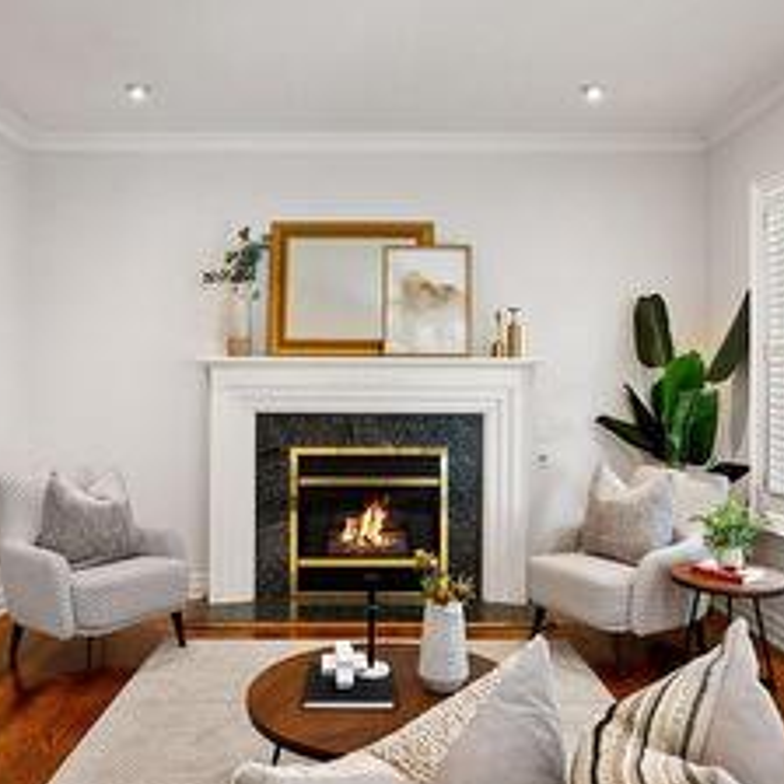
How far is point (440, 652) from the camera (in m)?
2.40
